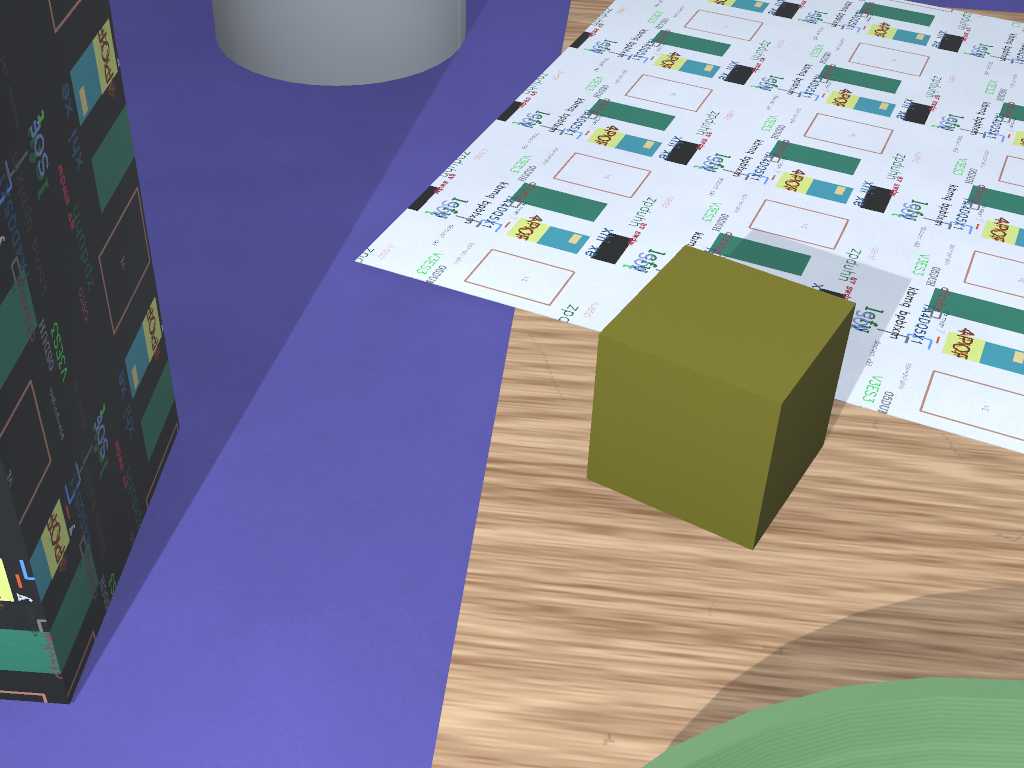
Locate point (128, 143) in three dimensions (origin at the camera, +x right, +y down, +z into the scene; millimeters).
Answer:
(-63, -39, 222)

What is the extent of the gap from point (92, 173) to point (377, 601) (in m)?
0.084

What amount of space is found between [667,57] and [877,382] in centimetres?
15.4

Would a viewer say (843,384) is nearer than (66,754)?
No

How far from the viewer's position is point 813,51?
0.402 metres

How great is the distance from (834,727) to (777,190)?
19.6 cm

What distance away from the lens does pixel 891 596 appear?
0.766ft

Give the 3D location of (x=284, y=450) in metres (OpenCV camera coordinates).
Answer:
(-0.044, 0.013, 0.260)

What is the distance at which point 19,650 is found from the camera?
0.204 metres

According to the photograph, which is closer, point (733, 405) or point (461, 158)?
point (733, 405)

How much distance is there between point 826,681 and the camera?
8.60 inches

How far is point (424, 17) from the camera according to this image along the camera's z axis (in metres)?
0.379

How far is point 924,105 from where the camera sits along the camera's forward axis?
0.377m

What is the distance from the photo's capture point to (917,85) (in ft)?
1.269

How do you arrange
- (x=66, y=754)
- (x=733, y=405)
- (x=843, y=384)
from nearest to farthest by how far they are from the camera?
(x=66, y=754)
(x=733, y=405)
(x=843, y=384)

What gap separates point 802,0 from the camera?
0.432 meters

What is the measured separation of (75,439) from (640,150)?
7.49 inches

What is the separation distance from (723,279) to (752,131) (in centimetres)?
12.8

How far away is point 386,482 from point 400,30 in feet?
0.553

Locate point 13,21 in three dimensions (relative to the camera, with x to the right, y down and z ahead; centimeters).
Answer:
(-6.4, -4.7, 17.4)

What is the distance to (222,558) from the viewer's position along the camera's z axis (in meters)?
0.238

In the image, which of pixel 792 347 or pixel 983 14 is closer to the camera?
pixel 792 347

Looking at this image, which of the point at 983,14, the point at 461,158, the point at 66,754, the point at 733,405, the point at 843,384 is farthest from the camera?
the point at 983,14
